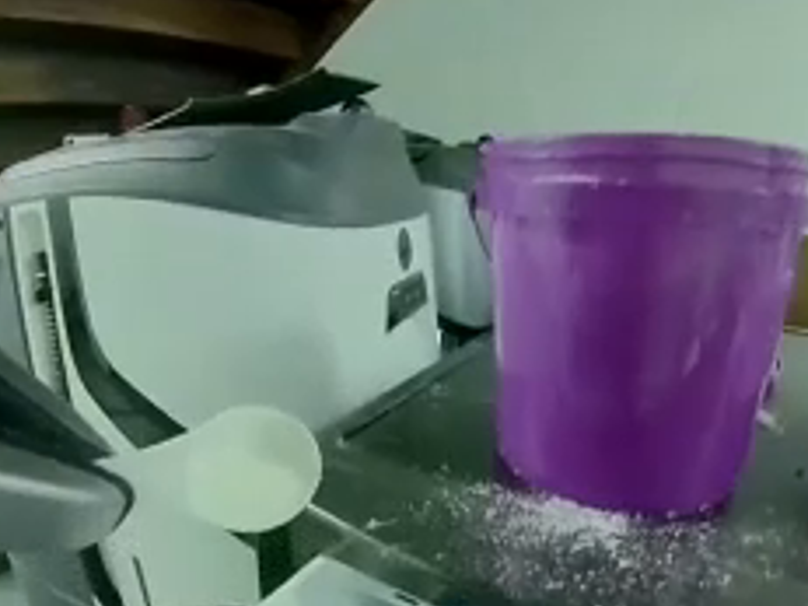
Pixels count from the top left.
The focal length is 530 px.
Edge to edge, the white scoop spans 56 millimetres.
